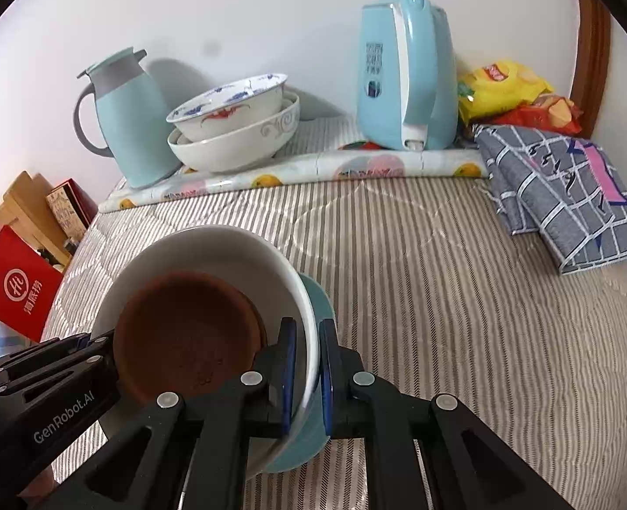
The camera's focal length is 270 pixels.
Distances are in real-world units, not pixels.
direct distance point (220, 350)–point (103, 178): 70 cm
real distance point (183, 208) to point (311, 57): 31 cm
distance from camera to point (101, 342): 9 cm
